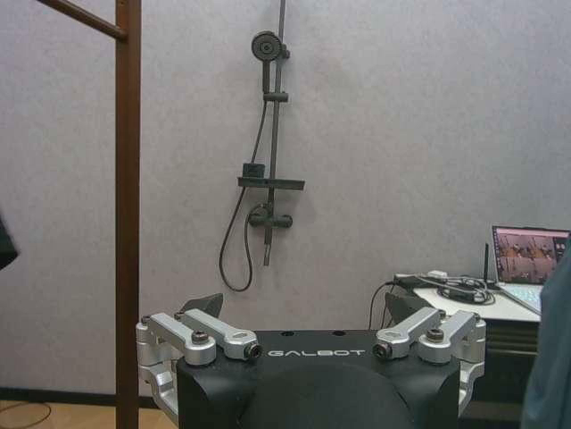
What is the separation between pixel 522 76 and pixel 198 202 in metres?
1.517

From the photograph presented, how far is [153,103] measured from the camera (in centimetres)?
154.5

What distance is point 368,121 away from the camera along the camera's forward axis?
154.0 cm

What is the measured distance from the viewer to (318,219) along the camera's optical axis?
1585 mm

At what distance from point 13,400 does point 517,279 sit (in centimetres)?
232.7

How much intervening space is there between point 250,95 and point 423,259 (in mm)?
1065

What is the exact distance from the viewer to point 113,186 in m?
1.517

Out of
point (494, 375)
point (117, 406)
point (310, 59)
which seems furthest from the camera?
point (310, 59)

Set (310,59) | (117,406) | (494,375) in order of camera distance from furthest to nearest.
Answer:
(310,59) → (494,375) → (117,406)

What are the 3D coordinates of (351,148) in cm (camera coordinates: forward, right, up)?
(155.3, 28.4, 31.3)

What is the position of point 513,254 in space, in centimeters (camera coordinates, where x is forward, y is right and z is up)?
(137.7, 88.8, -13.5)

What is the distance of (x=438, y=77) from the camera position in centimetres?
151.6

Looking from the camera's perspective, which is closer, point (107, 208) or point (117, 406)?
point (117, 406)

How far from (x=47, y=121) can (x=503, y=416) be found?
227.7 centimetres

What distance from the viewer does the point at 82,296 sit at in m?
1.635

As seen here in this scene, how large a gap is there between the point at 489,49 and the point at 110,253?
6.206 feet

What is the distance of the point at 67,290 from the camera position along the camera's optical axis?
5.362 feet

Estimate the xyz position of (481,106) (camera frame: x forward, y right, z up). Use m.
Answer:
(1.526, 0.845, 0.493)

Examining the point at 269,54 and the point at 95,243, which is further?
the point at 95,243

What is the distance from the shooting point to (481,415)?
4.523ft

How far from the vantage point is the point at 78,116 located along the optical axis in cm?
155.7

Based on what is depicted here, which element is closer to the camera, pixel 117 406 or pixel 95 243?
pixel 117 406

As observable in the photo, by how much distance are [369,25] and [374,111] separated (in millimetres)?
362
